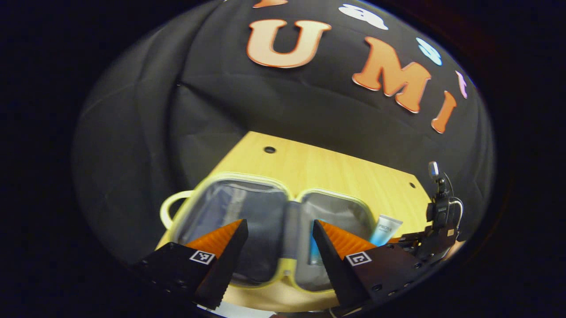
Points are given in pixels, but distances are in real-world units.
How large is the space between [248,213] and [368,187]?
0.535m

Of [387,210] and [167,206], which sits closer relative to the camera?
[167,206]

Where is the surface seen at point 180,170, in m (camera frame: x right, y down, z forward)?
(-0.654, 0.065, 0.733)

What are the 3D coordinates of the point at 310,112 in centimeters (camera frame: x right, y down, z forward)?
(12.5, -24.6, 58.4)

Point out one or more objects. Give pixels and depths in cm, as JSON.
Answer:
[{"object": "wooden table", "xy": [335, 167], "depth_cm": 62.9}]

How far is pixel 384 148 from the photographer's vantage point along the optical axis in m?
0.620

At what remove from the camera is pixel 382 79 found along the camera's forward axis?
37.7 centimetres

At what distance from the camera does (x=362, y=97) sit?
0.471 metres

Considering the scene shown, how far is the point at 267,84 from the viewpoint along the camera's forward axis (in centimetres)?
52.1

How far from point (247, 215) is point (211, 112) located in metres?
0.621

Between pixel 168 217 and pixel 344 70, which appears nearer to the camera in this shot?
pixel 168 217

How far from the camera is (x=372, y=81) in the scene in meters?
0.401

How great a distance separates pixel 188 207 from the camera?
26.6 centimetres

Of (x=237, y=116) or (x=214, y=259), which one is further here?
(x=237, y=116)

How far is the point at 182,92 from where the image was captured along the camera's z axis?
0.542 metres

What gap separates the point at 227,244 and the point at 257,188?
298 mm

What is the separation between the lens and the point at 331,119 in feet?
1.917

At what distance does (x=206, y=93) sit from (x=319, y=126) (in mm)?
611
